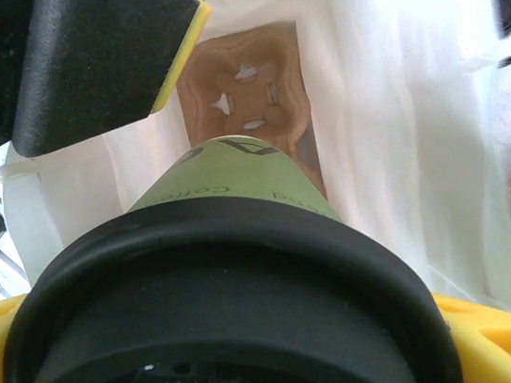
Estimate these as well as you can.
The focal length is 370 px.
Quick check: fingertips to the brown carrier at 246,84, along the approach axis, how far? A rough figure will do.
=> About 25 centimeters
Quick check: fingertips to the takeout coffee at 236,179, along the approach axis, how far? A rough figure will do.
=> About 1 centimeter
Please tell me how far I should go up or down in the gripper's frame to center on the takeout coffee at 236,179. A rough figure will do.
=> 3 centimeters up
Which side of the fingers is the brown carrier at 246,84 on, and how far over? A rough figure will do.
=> 2 centimeters to the right
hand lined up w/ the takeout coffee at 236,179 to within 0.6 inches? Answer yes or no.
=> No
